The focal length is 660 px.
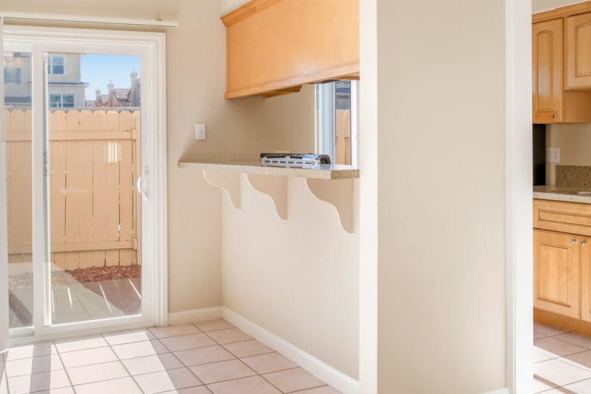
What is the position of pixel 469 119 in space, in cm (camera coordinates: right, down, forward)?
(75, -34, 286)

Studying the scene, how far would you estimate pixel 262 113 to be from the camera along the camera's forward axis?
4567 mm

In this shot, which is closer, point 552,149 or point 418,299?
point 418,299

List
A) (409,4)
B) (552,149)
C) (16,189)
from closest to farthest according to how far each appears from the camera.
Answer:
(409,4) < (16,189) < (552,149)

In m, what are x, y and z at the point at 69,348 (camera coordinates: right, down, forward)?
(-1.36, 0.91, 4.02)

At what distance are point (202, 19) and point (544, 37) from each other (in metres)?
2.33

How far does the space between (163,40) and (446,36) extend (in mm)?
2183

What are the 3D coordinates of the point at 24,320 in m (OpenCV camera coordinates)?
(-1.70, 0.78, 4.19)

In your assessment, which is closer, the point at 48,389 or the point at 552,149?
the point at 48,389

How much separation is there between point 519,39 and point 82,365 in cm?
280

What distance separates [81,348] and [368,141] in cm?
236

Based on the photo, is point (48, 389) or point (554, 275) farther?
point (554, 275)

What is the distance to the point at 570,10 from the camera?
14.1 feet

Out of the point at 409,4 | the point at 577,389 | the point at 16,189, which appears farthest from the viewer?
the point at 16,189

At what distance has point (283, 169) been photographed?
2950 millimetres

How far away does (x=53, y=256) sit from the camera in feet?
13.9

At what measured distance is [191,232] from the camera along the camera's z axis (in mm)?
4522

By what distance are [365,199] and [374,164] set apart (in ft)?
0.51

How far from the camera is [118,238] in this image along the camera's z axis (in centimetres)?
441

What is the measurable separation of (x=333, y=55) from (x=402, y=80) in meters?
0.56

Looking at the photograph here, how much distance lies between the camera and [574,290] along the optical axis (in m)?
4.03

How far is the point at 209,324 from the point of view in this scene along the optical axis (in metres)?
4.47

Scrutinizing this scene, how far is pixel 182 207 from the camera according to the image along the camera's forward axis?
14.7ft
